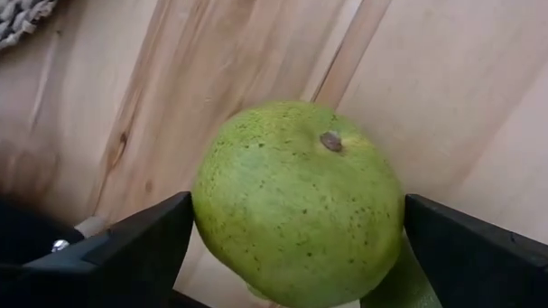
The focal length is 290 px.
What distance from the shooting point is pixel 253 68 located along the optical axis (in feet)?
0.46

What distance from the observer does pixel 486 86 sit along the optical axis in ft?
0.43

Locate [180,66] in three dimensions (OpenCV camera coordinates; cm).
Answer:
(-4.5, -4.2, 14.2)

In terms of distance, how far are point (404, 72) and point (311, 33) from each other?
0.153 feet

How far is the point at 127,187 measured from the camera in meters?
0.16

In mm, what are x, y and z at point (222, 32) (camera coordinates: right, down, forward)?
(-24, -57, 137)

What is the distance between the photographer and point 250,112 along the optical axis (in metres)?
0.10

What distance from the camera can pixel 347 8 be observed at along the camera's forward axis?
13.0cm

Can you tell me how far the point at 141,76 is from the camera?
144 mm

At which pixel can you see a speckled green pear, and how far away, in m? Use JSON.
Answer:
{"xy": [294, 191], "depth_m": 0.080}

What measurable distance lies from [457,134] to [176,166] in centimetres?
14.0

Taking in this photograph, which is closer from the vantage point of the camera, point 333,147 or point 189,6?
point 333,147

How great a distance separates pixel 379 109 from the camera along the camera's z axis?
13.9 centimetres

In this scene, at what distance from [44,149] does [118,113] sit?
4.8 centimetres

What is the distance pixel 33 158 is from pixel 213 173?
0.13 meters

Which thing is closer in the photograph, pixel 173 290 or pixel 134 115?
pixel 134 115

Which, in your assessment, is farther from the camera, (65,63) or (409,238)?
(65,63)

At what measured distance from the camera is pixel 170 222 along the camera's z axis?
8.6 cm
